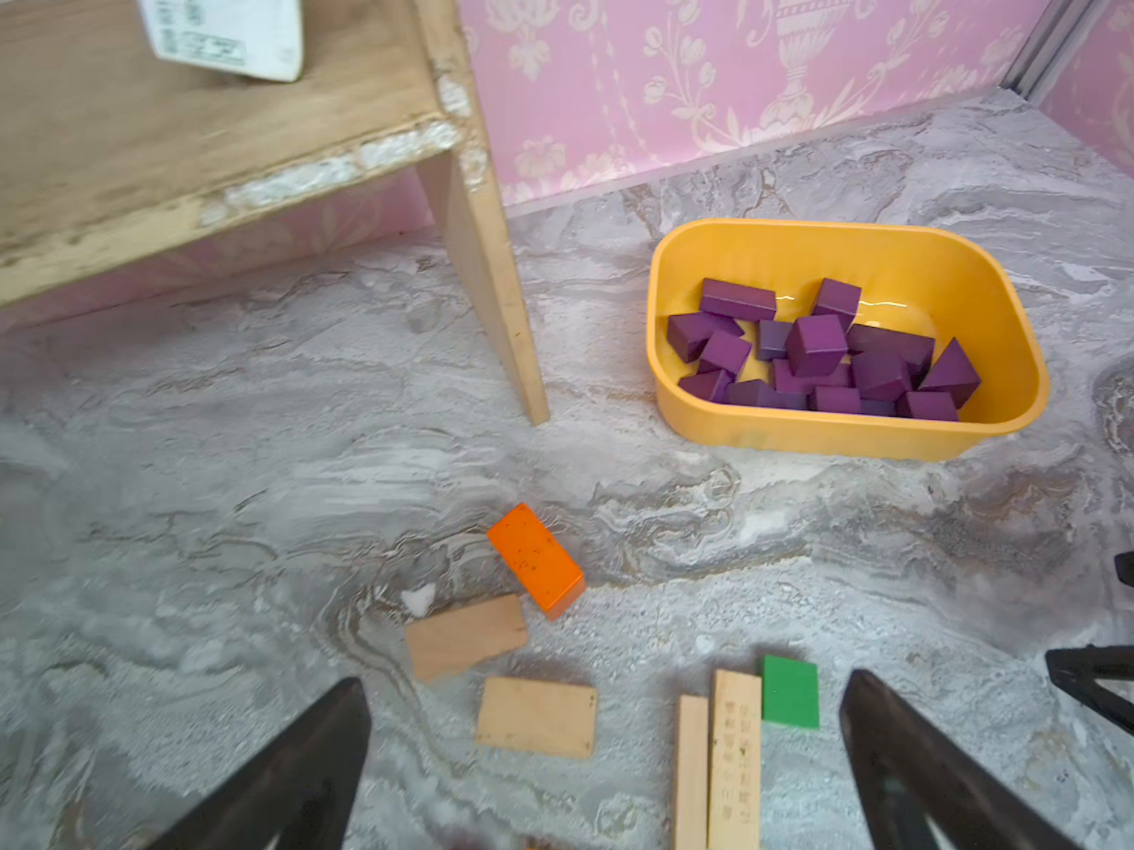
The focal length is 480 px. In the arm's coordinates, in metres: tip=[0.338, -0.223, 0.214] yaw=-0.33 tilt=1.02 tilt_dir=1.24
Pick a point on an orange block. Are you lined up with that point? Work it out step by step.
Orange block: at (538, 559)
Where the gripper would land if lowered straight down: (606, 724)
Offset right in the picture ≈ -0.040 m
Offset up in the picture ≈ 0.078 m
Picture right, in the arm's axes = (cos(yaw), sin(yaw)) = (cos(-0.33), sin(-0.33)) = (0.946, -0.324)
Picture up, in the arm's axes = (-sin(yaw), cos(yaw)) = (0.324, 0.946)
Move = offset right * picture right + offset up * picture up = -0.040 * (0.946, -0.324) + 0.078 * (0.324, 0.946) = (-0.013, 0.087) m
Goal = tip + move = (0.338, -0.223) + (-0.013, 0.087) = (0.325, -0.136) m
Length of the move = sqrt((-0.013)^2 + 0.087^2) = 0.088 m
Lined up (within 0.02 m)? 0.088 >= 0.02, so no
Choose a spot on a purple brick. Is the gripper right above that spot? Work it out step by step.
Purple brick: at (743, 302)
Where the gripper would land if lowered straight down: (606, 724)
Offset right in the picture ≈ 0.109 m
Offset up in the picture ≈ 0.269 m
Picture right, in the arm's axes = (cos(yaw), sin(yaw)) = (cos(-0.33), sin(-0.33)) = (0.946, -0.324)
Picture up, in the arm's axes = (-sin(yaw), cos(yaw)) = (0.324, 0.946)
Move = offset right * picture right + offset up * picture up = 0.109 * (0.946, -0.324) + 0.269 * (0.324, 0.946) = (0.190, 0.219) m
Goal = tip + move = (0.338, -0.223) + (0.190, 0.219) = (0.528, -0.004) m
Length of the move = sqrt(0.190^2 + 0.219^2) = 0.290 m
Lined up (within 0.02 m)? 0.290 >= 0.02, so no
